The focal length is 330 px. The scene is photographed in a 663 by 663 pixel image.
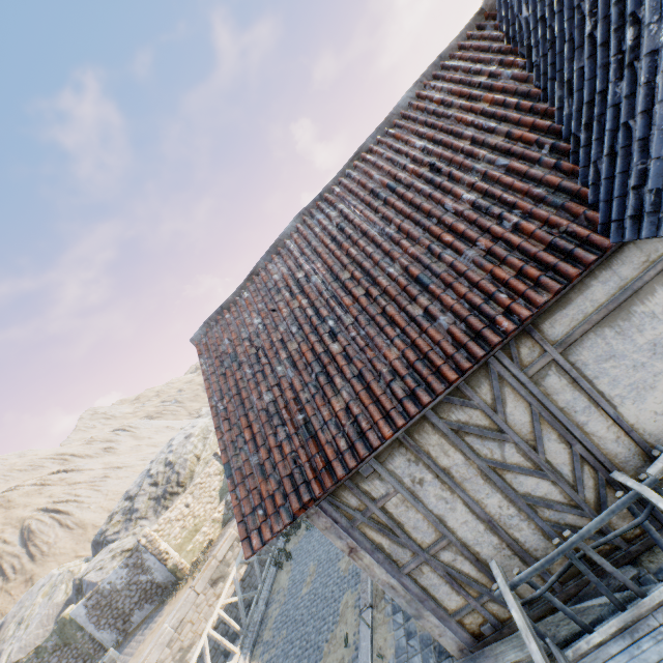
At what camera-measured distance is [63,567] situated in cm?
2527

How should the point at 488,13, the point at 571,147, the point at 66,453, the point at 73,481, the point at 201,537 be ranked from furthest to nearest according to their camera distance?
the point at 66,453, the point at 73,481, the point at 201,537, the point at 488,13, the point at 571,147

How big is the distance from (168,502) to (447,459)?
87.8 feet

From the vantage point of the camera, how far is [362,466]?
3895 mm

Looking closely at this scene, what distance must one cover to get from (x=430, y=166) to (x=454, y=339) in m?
2.74

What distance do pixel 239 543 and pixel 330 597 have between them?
1203 centimetres

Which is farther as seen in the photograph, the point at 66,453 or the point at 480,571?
the point at 66,453

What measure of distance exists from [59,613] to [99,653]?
6267 millimetres

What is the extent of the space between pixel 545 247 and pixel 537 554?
3.54 metres

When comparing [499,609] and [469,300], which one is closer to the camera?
[469,300]

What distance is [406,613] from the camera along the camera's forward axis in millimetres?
5477

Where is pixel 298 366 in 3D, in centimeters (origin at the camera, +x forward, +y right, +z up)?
(484, -48, -51)

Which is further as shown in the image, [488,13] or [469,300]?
[488,13]

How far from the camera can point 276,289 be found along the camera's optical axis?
598cm

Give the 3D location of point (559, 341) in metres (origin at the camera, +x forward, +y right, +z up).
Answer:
(3.41, 2.35, -0.10)

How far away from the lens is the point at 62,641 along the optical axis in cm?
1770

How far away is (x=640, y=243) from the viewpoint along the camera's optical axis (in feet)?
10.4

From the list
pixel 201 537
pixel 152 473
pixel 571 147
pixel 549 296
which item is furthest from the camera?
pixel 152 473

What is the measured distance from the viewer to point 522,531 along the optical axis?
152 inches

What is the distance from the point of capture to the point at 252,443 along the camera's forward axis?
4844 mm

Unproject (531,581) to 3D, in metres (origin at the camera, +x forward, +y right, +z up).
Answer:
(3.49, 2.11, -2.63)

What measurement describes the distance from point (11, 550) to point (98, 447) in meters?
34.4

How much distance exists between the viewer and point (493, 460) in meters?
3.75
